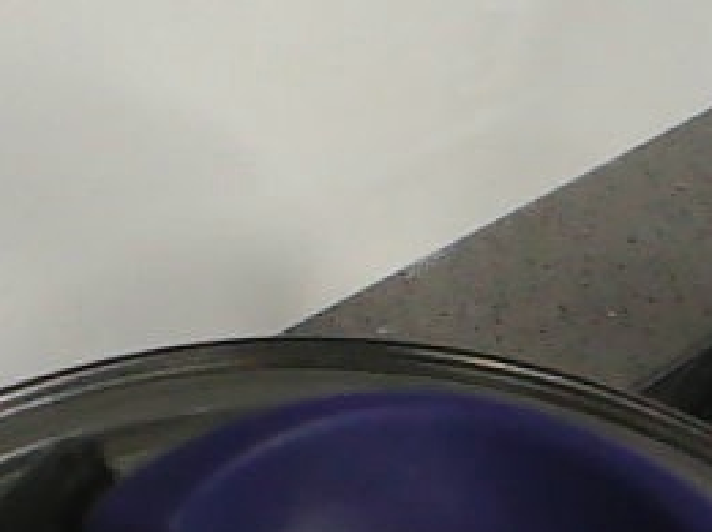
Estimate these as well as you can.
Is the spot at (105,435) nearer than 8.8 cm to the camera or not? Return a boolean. false
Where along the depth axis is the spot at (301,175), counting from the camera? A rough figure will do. 45 cm
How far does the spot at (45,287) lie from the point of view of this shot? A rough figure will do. 40 cm
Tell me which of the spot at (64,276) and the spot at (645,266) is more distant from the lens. the spot at (645,266)
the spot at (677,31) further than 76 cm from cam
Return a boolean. false
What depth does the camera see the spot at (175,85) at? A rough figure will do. 39 cm
